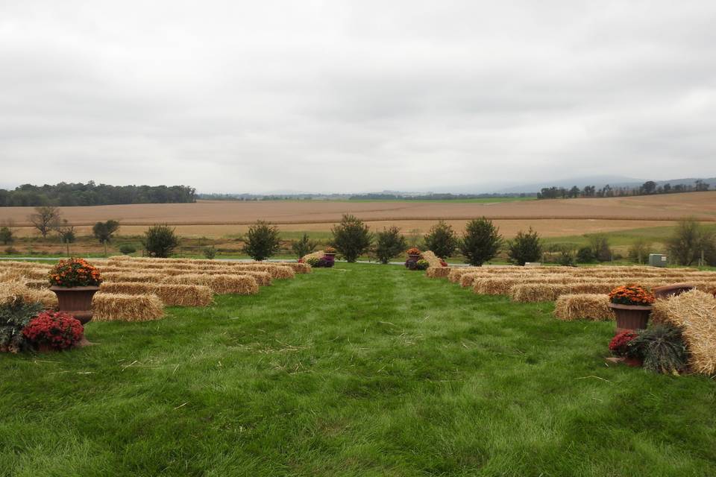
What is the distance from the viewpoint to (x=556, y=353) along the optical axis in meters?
8.72

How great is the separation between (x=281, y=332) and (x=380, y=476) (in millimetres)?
6130

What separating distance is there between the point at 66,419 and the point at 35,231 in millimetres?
81131

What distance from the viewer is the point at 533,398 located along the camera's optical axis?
642 cm

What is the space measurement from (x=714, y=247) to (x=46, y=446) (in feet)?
178

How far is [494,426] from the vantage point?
550 centimetres

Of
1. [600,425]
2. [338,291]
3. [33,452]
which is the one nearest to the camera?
[33,452]

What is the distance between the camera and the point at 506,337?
9.98m

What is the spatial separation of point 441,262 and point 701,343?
2155 centimetres

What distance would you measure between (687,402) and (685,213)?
86428 mm

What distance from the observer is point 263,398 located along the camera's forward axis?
6.24 meters

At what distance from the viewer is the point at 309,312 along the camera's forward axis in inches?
501

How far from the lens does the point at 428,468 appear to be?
185 inches

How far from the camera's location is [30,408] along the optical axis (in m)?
5.82

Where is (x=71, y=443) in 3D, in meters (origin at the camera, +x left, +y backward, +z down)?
(3.22, -4.99, 2.30)

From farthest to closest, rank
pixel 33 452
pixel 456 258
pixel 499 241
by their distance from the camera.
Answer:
pixel 456 258
pixel 499 241
pixel 33 452

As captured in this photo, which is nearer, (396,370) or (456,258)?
(396,370)

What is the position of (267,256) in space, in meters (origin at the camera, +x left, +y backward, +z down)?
(7.71, -37.69, 1.49)

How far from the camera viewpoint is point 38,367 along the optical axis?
7.30 m

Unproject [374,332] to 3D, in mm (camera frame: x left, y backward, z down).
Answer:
(-396, -10445, 2206)

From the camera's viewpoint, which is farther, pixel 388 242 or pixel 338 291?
pixel 388 242

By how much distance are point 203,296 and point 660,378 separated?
11926 mm
